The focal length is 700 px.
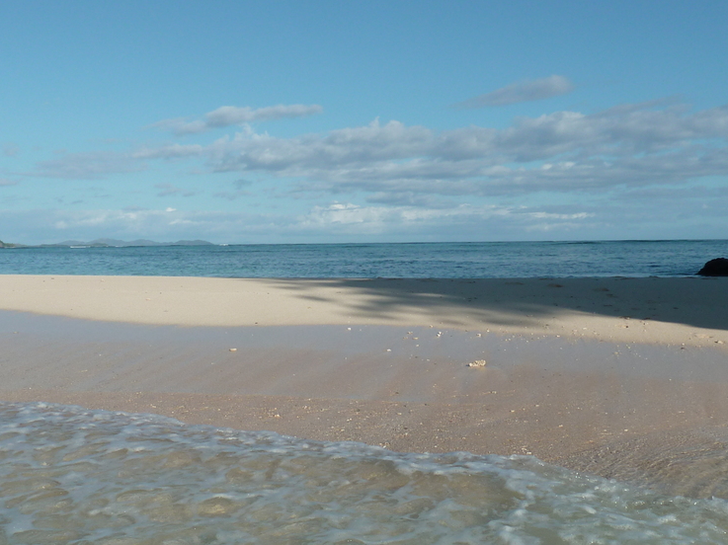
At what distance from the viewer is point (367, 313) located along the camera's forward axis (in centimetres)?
1004

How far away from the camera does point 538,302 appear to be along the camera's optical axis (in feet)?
35.2

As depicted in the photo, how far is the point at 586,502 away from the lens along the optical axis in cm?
351

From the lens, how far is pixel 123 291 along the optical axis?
13402 mm

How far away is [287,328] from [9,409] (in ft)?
13.1

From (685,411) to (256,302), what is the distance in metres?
7.23

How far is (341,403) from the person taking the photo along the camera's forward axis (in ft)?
18.0

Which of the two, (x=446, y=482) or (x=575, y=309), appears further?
(x=575, y=309)

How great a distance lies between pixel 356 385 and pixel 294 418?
3.35ft

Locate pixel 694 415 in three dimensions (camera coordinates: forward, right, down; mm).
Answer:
(5123, 2391, 1039)

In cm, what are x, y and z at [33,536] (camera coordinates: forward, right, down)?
(306, -148, 118)

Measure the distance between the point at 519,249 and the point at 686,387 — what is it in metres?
64.8

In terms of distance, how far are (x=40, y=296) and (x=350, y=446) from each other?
33.9 feet

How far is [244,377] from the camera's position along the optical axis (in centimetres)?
633

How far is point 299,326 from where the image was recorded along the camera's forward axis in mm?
9005

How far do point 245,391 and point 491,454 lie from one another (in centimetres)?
239

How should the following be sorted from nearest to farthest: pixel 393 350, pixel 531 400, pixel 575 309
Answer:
pixel 531 400 → pixel 393 350 → pixel 575 309

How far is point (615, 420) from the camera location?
196 inches

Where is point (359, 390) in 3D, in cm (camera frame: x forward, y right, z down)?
(587, -5, 99)

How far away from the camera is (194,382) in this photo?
618 cm

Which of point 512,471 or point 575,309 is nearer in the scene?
point 512,471

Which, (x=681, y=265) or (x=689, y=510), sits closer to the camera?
(x=689, y=510)

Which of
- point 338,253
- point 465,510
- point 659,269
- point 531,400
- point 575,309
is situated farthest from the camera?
point 338,253
